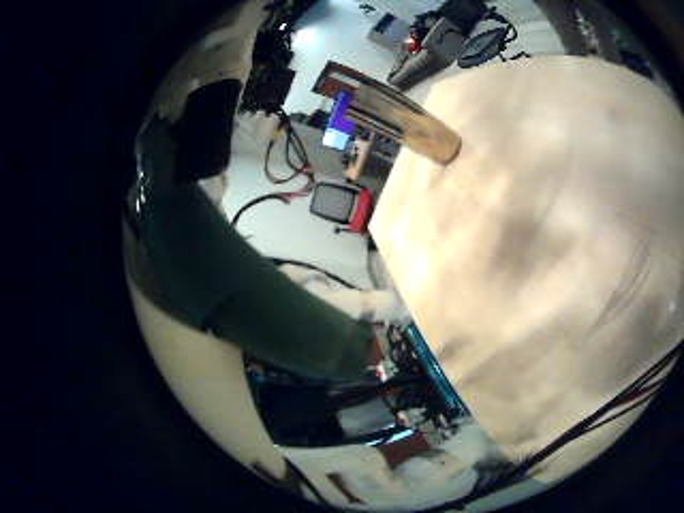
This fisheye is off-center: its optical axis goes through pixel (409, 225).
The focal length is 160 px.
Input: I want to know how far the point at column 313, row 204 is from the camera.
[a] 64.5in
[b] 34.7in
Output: a
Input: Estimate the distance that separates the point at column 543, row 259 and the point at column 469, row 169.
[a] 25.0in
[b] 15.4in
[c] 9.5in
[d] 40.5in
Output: c
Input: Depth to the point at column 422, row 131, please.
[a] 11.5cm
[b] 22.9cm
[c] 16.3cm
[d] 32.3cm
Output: d
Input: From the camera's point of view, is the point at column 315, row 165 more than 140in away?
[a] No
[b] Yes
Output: a
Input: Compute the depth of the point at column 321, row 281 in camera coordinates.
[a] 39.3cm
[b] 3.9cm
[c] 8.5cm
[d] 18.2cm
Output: a
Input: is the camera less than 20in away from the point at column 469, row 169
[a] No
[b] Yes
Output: b
